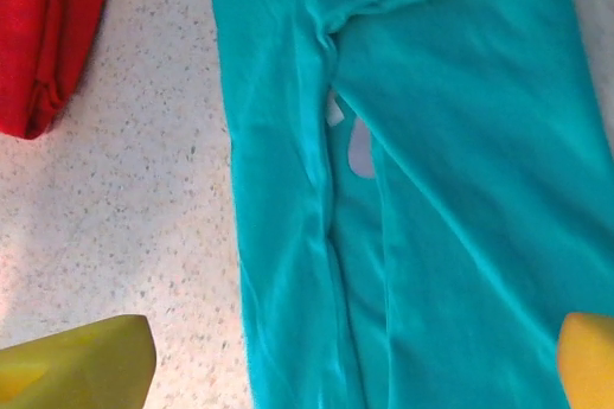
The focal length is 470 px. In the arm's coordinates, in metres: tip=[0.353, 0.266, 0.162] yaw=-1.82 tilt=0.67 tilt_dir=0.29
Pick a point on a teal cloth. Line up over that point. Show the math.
Teal cloth: pixel (410, 291)
Spot straight below the gripper: (467, 264)
Error right in the image ≈ -0.028 m
Error up in the image ≈ -0.013 m
Image right, in the arm's axes = (cos(yaw), sin(yaw)) = (cos(-1.82), sin(-1.82)) = (-0.247, -0.969)
Image up, in the arm's axes = (-sin(yaw), cos(yaw)) = (0.969, -0.247)
Move = error right × image right + error up × image up = -0.028 × (-0.247, -0.969) + (-0.013) × (0.969, -0.247) = (-0.006, 0.030) m
Goal = tip + move = (0.353, 0.266) + (-0.006, 0.030) = (0.347, 0.296) m
Distance to move = √((-0.006)² + 0.030²) = 0.031 m
Lined up to begin with (within 0.02 m)? 0.031 ≥ 0.02, so no
